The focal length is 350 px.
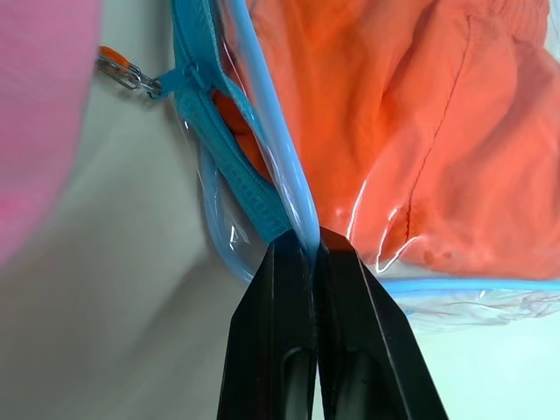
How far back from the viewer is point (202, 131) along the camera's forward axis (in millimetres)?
108

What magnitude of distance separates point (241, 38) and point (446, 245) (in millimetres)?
100

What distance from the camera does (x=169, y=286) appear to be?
0.340ft

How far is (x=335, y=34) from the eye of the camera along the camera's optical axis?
0.12 meters

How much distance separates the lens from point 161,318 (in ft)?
0.33

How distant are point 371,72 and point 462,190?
60 mm

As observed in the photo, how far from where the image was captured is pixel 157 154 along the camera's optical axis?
0.378 feet

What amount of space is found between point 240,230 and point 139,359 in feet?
0.15

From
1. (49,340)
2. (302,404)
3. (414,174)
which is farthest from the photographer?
(414,174)

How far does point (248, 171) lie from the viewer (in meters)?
0.10

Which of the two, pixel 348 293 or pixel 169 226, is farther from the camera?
pixel 169 226

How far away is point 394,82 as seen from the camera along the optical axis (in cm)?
13.1

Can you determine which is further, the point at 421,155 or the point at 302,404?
the point at 421,155

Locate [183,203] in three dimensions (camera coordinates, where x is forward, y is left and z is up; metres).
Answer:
(0.115, 0.031, 0.002)

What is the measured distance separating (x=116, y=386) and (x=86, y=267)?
3.4cm

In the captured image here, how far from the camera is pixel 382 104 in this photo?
12.7cm

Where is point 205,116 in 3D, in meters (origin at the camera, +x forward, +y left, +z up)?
(0.107, 0.022, 0.029)

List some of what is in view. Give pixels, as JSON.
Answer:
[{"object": "pink plush charm", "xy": [36, 113]}]
